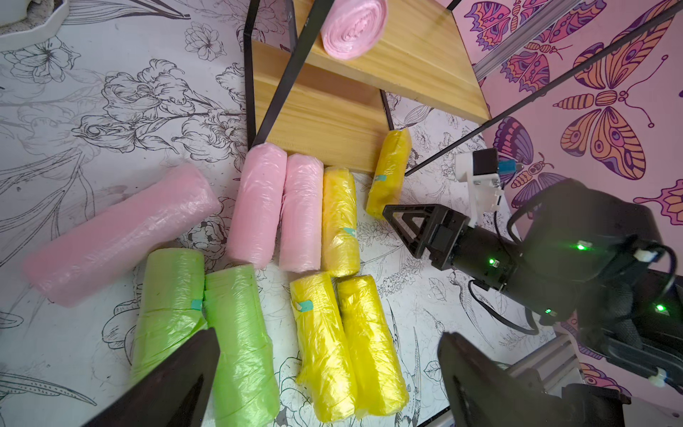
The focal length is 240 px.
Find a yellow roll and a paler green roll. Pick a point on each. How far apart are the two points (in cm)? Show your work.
Yellow roll: pixel (326, 375), depth ≈ 24.9 cm
Paler green roll: pixel (245, 384), depth ≈ 21.0 cm
Gap across the image ≈ 7.2 cm
Depth gap = 24.9 - 21.0 = 3.9 cm
Straight-line distance = √(gap across the image² + depth gap²) = √(7.2² + 3.9²) = 8.2 cm
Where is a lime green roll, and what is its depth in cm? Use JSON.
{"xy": [169, 319], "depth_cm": 19.7}
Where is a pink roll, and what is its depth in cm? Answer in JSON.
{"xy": [77, 264], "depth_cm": 18.5}
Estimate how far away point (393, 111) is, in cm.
53.7
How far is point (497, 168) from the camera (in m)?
0.282
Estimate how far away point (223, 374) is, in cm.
20.8
